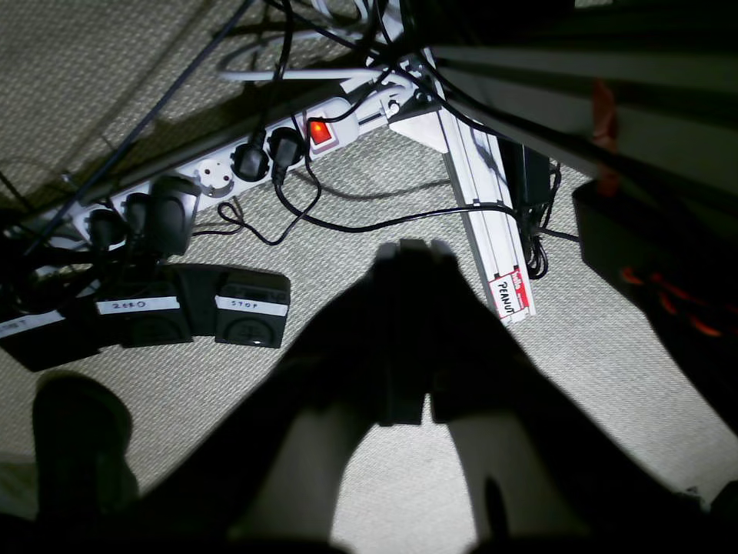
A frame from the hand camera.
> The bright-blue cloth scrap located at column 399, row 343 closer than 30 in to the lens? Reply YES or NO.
This image doesn't seem to have a bright-blue cloth scrap in it.
> Locate the aluminium frame leg and estimate the distance from the camera (inches).
column 493, row 242, 22.4 in
